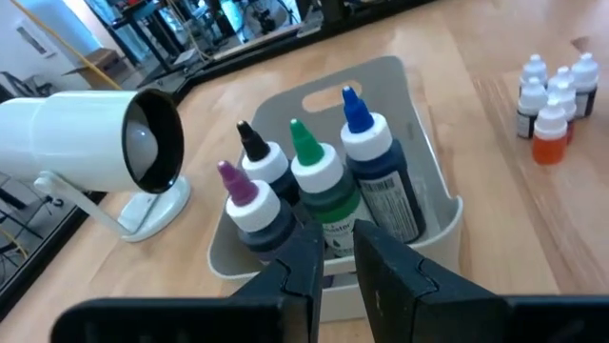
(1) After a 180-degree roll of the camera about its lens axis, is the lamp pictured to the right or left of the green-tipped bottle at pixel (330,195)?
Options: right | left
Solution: right
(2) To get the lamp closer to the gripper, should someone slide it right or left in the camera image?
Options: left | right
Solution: right
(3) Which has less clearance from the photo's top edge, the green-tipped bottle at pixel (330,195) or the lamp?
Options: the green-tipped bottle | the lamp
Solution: the lamp
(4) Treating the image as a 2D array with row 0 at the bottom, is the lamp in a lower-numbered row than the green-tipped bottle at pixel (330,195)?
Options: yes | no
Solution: no
